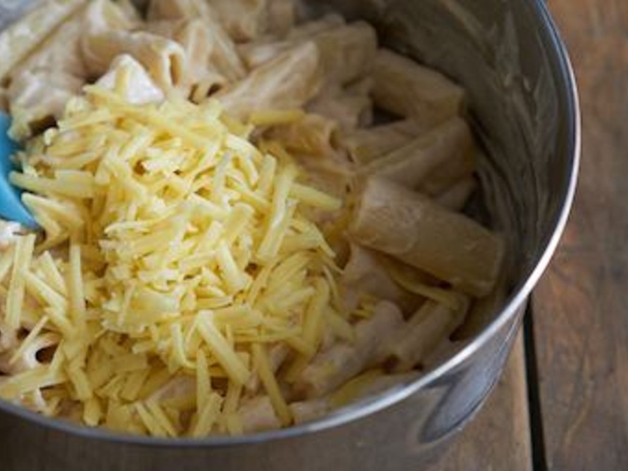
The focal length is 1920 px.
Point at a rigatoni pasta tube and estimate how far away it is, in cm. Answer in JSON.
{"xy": [426, 236], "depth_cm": 57.6}
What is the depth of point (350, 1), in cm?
65.4
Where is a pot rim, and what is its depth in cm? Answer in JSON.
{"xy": [261, 436], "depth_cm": 46.5}
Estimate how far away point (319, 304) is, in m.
0.561
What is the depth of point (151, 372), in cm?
55.6
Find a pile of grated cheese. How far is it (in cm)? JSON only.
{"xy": [165, 267], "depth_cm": 55.1}
